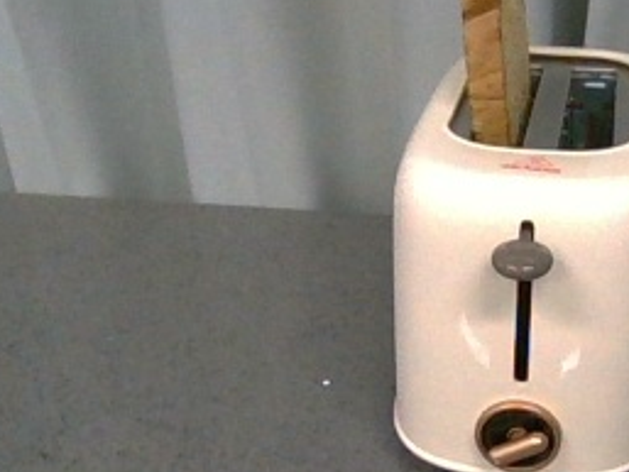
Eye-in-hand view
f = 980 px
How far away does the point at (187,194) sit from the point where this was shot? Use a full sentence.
The distance from the camera to the point at (187,194) is 823 mm.

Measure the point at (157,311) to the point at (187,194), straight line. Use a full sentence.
The real-world distance between the point at (157,311) and the point at (187,194) is approximately 185 mm.

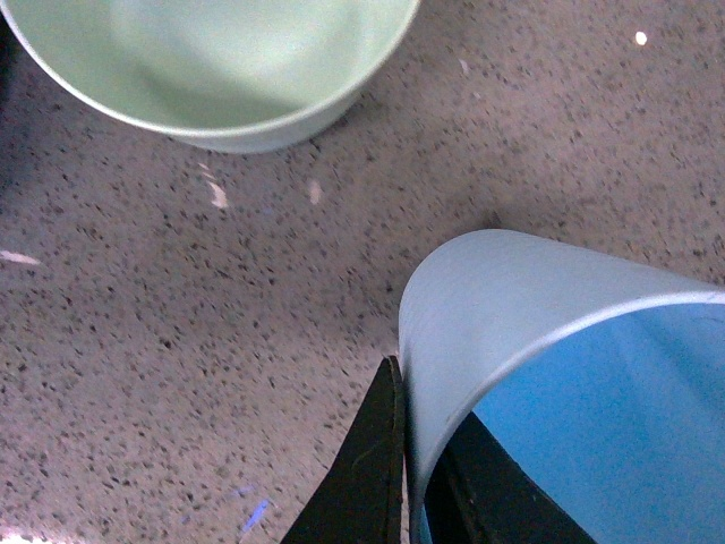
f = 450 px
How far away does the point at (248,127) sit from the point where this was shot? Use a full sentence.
The distance from the camera to the point at (248,127) is 117 mm.

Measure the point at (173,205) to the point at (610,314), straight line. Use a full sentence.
The real-world distance between the point at (173,205) and the point at (610,314) is approximately 145 mm.

